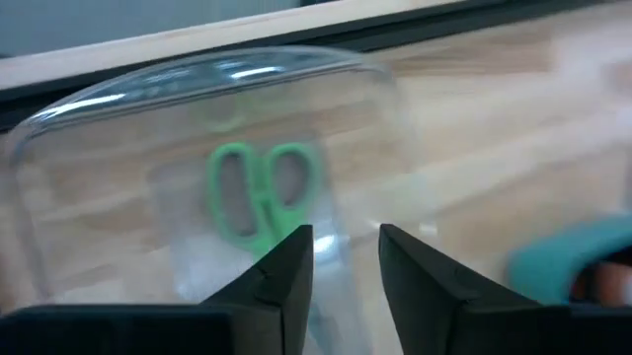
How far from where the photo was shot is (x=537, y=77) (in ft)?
0.90

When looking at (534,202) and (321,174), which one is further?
(534,202)

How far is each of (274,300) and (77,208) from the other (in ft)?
0.69

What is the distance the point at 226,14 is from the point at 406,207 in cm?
19.5

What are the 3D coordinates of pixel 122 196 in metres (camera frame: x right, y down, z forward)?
(-0.130, 0.011, 0.211)

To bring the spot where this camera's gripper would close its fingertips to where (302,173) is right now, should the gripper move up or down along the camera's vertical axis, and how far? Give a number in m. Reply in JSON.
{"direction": "up", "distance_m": 0.025}

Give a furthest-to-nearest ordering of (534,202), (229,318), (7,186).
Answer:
(534,202), (7,186), (229,318)

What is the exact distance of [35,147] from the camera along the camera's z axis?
0.656 ft

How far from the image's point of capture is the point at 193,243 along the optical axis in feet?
0.73

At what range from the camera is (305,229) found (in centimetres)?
9.9

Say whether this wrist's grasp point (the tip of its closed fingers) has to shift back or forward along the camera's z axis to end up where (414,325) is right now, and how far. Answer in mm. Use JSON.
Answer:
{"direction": "back", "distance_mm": 32}

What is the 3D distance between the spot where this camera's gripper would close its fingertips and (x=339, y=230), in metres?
0.14

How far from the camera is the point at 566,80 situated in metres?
0.28

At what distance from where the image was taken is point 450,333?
0.199 feet

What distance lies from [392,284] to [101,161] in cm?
20.5

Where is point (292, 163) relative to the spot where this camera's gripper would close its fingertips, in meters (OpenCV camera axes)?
(-0.029, -0.032, 0.124)

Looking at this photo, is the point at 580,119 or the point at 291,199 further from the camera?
the point at 580,119

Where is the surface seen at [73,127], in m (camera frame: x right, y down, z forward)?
(-0.158, -0.034, 0.204)

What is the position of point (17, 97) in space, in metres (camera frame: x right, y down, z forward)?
(-0.177, -0.049, 0.186)

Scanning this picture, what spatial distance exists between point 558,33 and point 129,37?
0.34 m

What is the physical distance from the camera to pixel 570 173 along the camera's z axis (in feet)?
0.94

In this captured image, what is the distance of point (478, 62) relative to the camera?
0.859 ft

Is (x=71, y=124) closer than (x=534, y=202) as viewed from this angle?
Yes

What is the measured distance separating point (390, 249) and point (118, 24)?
0.23 meters

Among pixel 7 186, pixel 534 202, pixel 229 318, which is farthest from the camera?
pixel 534 202

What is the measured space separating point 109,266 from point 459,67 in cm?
29.9

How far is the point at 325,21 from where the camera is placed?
225 mm
